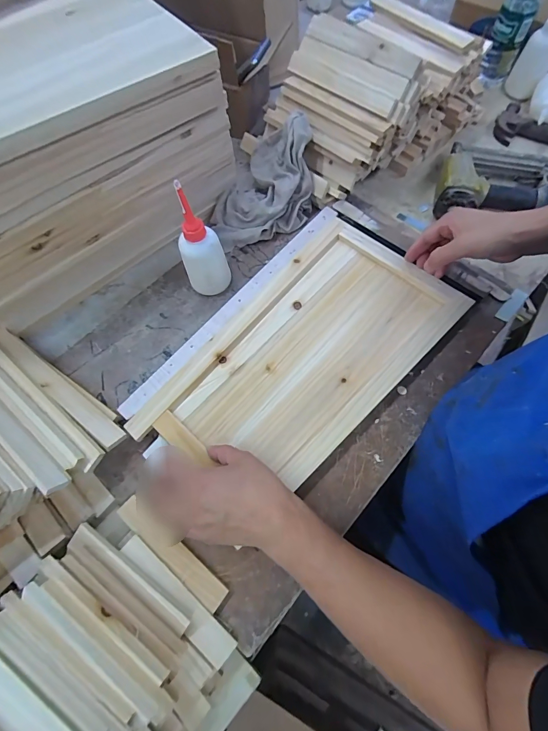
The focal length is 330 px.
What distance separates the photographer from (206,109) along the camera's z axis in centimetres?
45.5

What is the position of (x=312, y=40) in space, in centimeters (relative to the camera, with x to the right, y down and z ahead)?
(6.3, -52.1, 54.3)

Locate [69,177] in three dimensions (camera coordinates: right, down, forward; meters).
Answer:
(-0.246, -0.225, 0.417)

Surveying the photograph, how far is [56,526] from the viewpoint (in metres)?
0.39

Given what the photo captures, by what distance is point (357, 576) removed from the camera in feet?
0.93

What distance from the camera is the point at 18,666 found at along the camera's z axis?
0.28m

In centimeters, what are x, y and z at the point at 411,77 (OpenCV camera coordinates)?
(20.1, -42.0, 48.7)

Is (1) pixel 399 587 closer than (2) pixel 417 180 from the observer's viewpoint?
Yes

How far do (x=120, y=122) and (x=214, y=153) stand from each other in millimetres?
158

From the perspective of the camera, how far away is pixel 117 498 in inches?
16.26

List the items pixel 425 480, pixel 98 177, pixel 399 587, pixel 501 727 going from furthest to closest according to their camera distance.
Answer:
pixel 98 177, pixel 425 480, pixel 399 587, pixel 501 727

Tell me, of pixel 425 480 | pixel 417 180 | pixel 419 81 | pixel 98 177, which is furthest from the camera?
pixel 417 180

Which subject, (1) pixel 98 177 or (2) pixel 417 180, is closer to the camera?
(1) pixel 98 177

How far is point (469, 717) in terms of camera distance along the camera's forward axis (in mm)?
235

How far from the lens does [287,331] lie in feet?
1.57

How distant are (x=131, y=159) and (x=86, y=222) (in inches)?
4.05

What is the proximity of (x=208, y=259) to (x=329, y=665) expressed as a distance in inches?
38.06

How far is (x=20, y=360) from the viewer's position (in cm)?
46.1

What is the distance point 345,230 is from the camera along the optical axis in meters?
0.54

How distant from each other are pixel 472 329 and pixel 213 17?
0.73 meters

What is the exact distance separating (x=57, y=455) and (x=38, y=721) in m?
0.22

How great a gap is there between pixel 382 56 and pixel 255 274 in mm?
369

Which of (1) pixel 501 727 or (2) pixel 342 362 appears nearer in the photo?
(1) pixel 501 727
